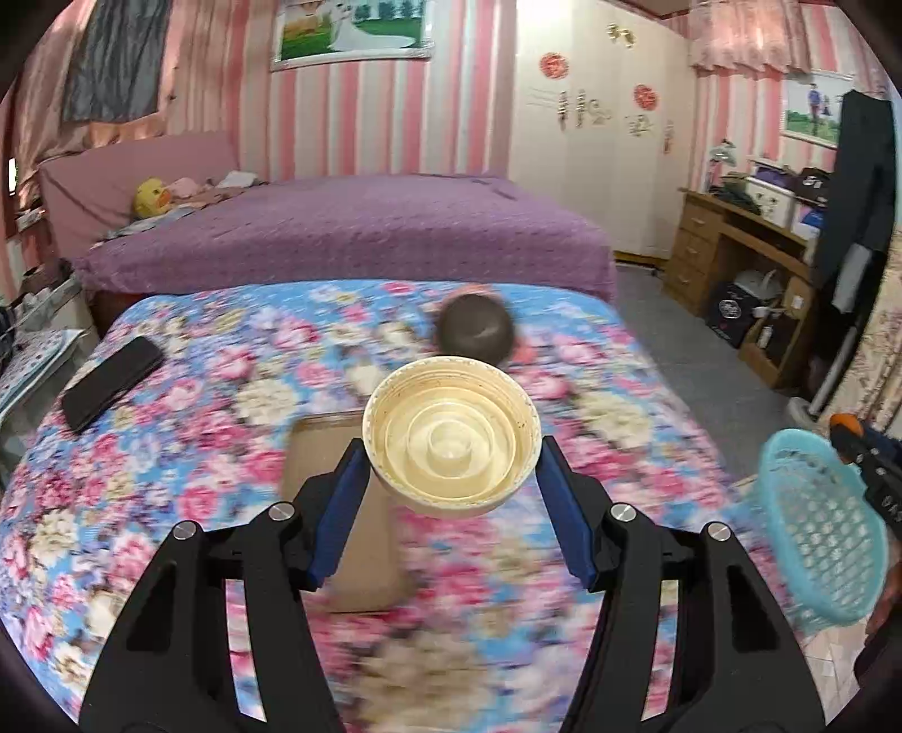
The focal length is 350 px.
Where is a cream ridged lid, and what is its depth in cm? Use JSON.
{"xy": [451, 437], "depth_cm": 11.1}
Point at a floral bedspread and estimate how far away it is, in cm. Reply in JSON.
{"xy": [169, 451], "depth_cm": 20.8}
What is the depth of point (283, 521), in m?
0.067
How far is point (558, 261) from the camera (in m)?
0.987
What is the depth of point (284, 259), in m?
0.904
